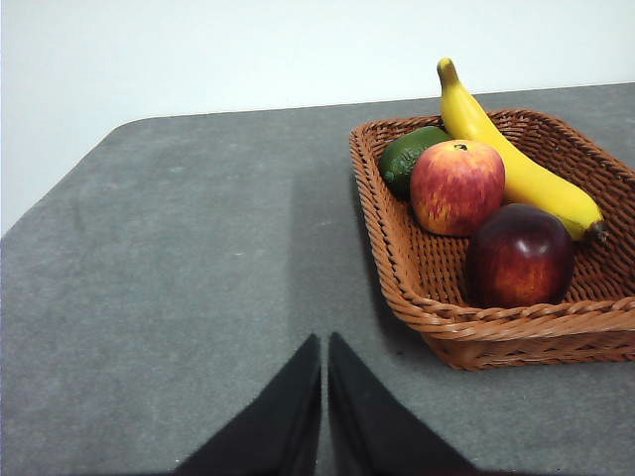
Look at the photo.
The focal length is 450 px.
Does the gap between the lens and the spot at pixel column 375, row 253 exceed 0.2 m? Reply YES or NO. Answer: YES
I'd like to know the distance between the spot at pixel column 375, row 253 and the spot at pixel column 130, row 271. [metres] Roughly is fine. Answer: 0.21
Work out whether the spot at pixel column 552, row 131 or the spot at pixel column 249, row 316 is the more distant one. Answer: spot at pixel column 552, row 131
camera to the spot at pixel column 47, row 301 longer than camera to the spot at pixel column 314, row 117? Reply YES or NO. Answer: NO
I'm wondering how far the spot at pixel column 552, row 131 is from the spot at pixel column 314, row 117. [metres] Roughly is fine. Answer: 0.35
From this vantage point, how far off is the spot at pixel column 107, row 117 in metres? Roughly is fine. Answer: 0.69
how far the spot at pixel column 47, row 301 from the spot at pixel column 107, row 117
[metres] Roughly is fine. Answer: 0.45
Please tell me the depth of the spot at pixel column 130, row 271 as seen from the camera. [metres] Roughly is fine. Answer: 0.36
